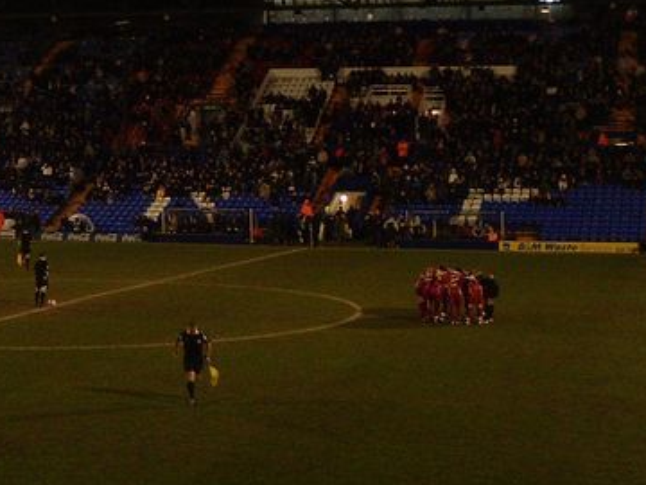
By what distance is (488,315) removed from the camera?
25041 millimetres

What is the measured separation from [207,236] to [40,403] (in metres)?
31.1

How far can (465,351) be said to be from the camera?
2156 centimetres

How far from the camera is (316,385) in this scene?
18.3 meters

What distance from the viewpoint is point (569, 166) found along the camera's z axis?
49101 mm

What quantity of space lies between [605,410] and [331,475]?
16.5 feet

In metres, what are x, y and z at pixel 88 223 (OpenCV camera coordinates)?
(-9.58, -0.77, 49.46)

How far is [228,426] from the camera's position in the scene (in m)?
15.5

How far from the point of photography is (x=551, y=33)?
58.0m

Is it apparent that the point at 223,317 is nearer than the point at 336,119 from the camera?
Yes

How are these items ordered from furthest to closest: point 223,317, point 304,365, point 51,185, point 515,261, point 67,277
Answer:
point 51,185 → point 515,261 → point 67,277 → point 223,317 → point 304,365

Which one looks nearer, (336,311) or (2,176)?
(336,311)

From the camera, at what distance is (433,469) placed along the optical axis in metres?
13.4

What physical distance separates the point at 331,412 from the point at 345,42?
45238mm

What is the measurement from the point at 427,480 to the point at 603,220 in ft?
113

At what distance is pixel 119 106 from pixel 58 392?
137 ft

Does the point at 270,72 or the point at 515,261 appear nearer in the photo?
the point at 515,261

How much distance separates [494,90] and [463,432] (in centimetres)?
4023

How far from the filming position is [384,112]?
5431 cm

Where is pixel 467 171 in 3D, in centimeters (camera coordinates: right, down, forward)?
(585, -289, 4973)

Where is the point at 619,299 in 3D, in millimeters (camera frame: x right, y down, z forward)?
(7046, 1327, 29475)

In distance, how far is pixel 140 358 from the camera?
2052 centimetres

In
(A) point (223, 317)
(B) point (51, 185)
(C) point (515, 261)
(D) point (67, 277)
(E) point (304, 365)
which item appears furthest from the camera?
(B) point (51, 185)
